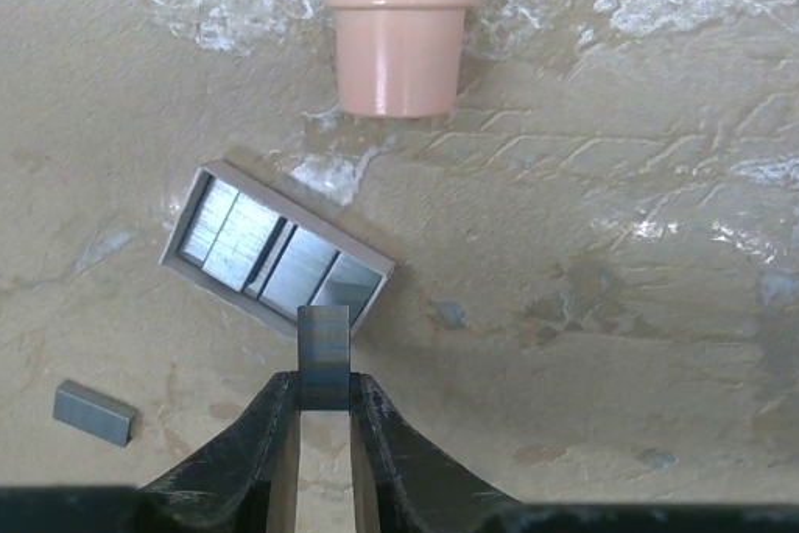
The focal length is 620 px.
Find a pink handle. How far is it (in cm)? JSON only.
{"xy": [394, 17], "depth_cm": 11.3}
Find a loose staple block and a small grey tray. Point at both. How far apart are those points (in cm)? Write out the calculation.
Loose staple block: pixel (94, 412), depth: about 19.7 cm
Small grey tray: pixel (183, 236), depth: about 16.4 cm
Gap in the image plane: about 6.4 cm
Depth gap = 19.7 - 16.4 = 3.3 cm
Straight-line distance = sqrt(gap in the image plane^2 + depth gap^2) = sqrt(6.4^2 + 3.3^2) = 7.2 cm
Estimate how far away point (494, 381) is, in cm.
16.7
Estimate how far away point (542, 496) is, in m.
0.18
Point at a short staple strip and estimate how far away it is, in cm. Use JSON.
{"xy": [323, 349], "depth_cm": 14.9}
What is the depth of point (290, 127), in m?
0.15
